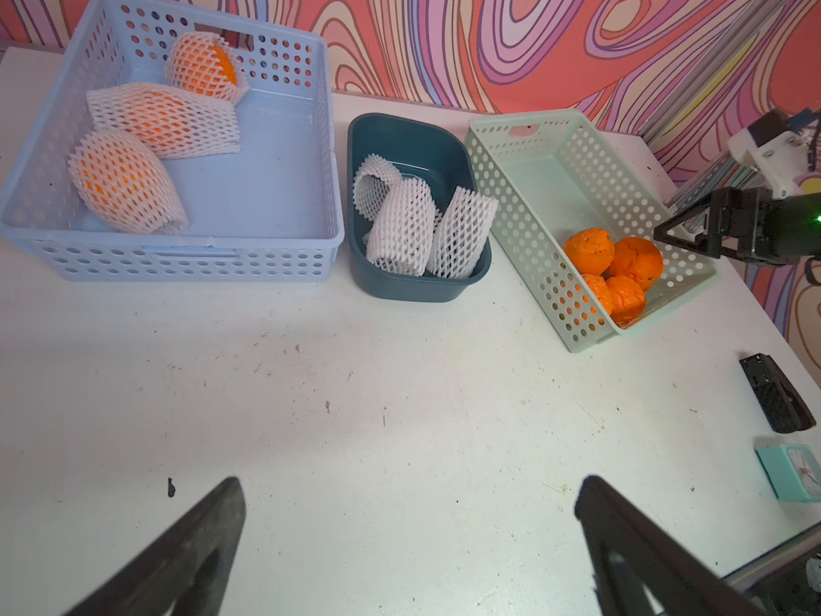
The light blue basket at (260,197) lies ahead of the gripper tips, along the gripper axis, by 0.364 m.
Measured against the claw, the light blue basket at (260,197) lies left.
